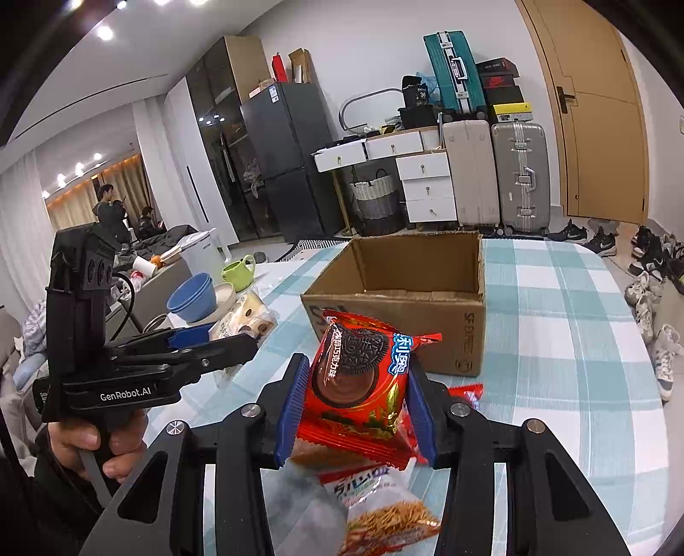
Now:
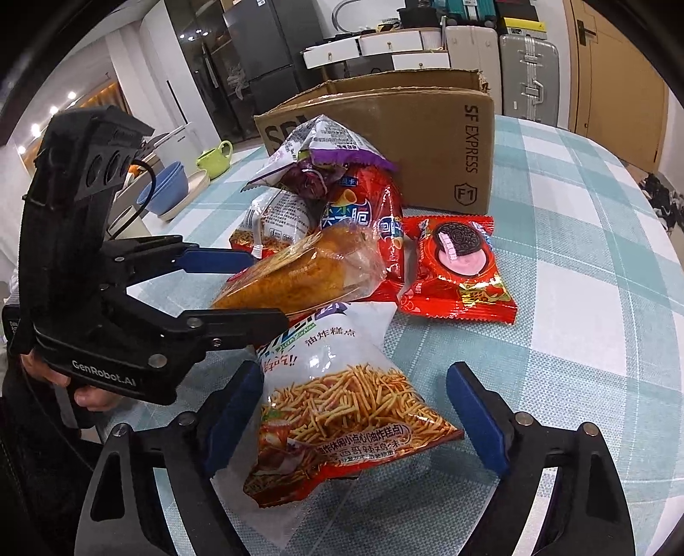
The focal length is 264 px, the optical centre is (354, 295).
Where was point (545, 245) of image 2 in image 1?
[523, 392]
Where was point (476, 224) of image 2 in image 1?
[470, 393]
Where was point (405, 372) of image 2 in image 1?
[421, 499]
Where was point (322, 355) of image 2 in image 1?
[380, 497]
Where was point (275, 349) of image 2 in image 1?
[351, 493]
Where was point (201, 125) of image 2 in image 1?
[218, 218]
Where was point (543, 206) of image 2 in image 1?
[527, 353]
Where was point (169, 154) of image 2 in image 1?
[196, 261]
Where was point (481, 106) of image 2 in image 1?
[476, 313]
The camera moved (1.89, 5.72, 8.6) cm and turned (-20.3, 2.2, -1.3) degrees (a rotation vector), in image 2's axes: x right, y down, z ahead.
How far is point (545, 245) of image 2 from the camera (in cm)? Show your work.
Match in image 1: (523, 392)
Lens distortion: too large to triangulate
Depth by eye ≈ 15.3 cm
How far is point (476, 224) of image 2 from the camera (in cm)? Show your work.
Match in image 1: (470, 393)
Lens distortion: too large to triangulate
Depth by eye ≈ 15.0 cm
